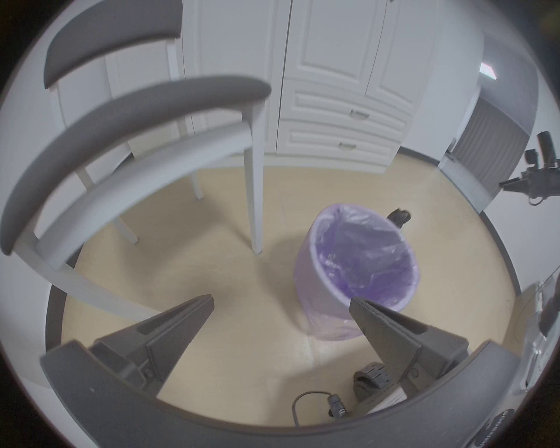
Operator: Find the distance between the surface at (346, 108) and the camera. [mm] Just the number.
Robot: 573
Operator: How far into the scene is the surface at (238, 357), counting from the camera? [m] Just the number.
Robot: 0.296
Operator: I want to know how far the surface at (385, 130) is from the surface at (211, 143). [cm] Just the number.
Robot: 95.2
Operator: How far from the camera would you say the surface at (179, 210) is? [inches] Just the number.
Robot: 22.5
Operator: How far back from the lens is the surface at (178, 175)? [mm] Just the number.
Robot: 150
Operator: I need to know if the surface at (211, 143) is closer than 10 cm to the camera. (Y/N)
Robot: N
